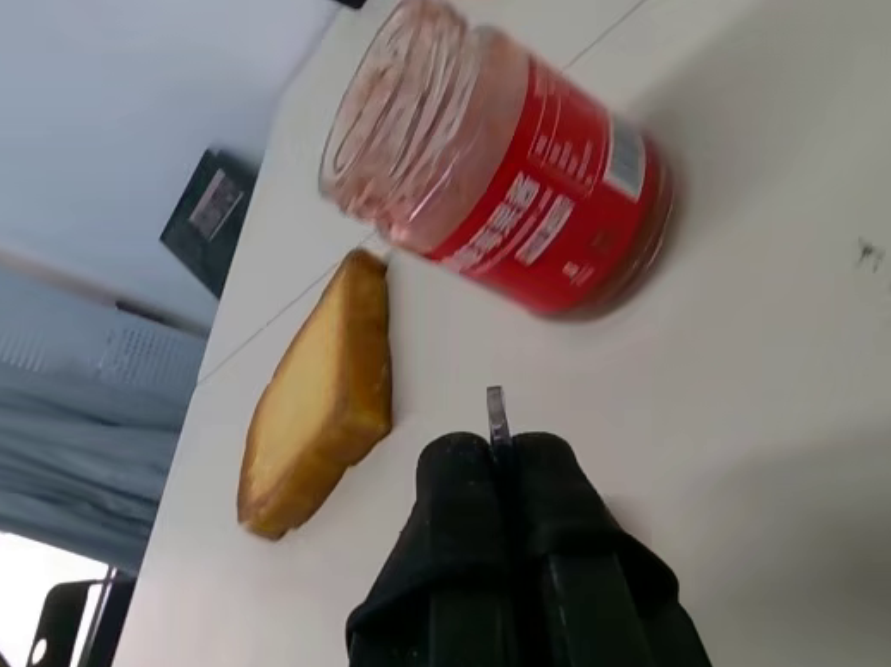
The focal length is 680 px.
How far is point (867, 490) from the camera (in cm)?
11.6
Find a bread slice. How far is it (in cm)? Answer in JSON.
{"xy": [322, 415], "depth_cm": 29.3}
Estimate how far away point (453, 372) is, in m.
0.25
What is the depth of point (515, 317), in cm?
22.9
